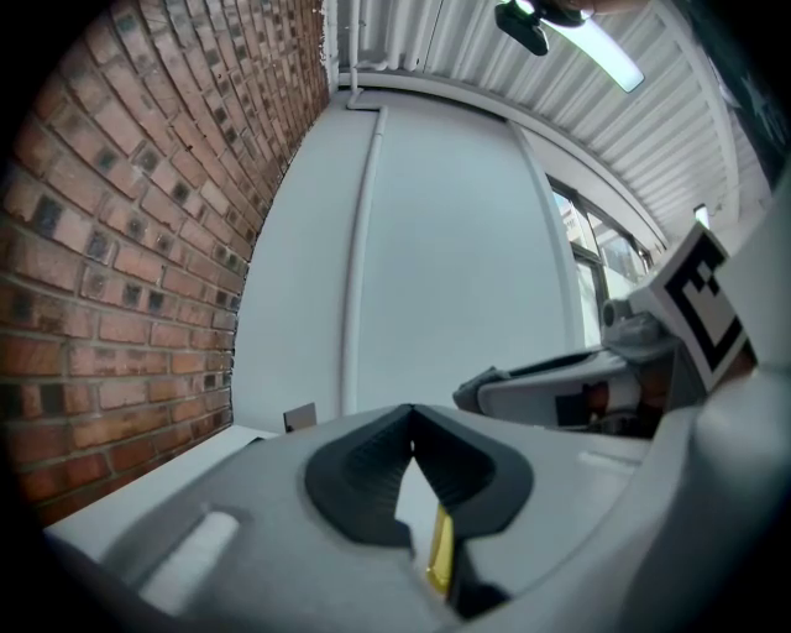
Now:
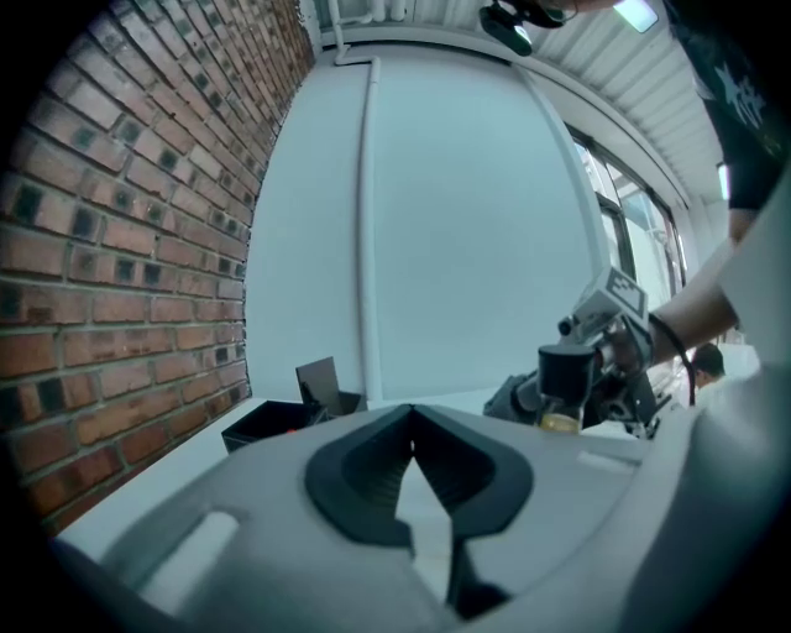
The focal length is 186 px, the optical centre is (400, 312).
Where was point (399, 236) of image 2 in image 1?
[385, 291]
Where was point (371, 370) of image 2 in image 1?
[348, 412]
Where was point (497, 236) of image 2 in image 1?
[474, 295]
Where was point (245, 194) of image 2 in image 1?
[247, 230]
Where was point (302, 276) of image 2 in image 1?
[292, 317]
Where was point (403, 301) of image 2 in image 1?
[383, 350]
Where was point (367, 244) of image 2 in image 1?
[355, 296]
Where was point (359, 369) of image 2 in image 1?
[337, 411]
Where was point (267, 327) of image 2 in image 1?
[255, 360]
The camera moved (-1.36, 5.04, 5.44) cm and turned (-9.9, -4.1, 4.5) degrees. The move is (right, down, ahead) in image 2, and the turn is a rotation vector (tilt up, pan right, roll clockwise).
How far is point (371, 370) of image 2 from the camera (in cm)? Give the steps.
Same point in image 1: (348, 412)
Lens distortion: too large to triangulate
Depth by eye ≈ 46.4 cm
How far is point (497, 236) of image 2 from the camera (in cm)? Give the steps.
Same point in image 1: (474, 295)
Lens distortion: too large to triangulate
Depth by eye ≈ 51.1 cm
